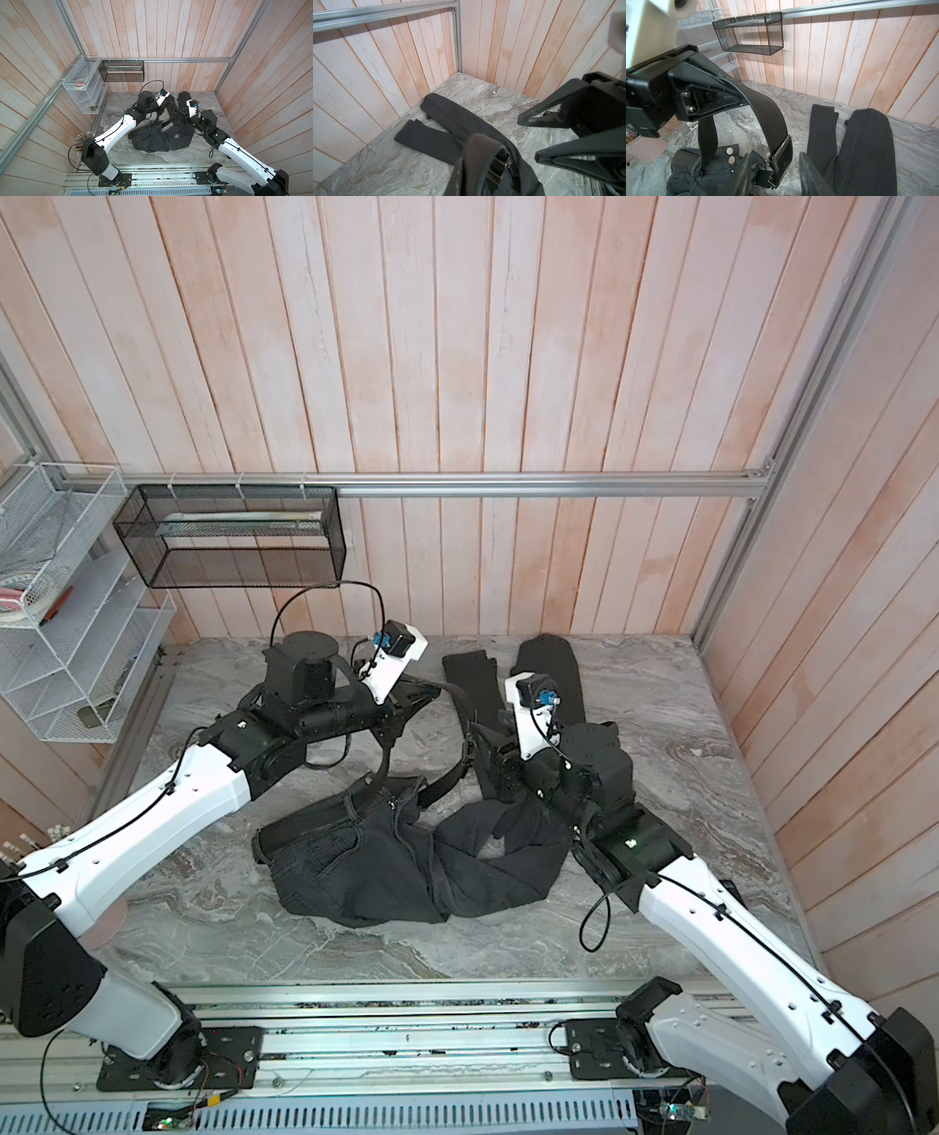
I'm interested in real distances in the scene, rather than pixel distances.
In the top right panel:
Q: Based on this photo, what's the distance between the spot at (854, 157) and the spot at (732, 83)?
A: 410 millimetres.
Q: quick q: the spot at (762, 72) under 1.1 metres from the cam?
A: Yes.
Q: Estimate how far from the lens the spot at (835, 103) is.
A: 551 millimetres.
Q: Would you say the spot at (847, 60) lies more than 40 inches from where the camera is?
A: No.
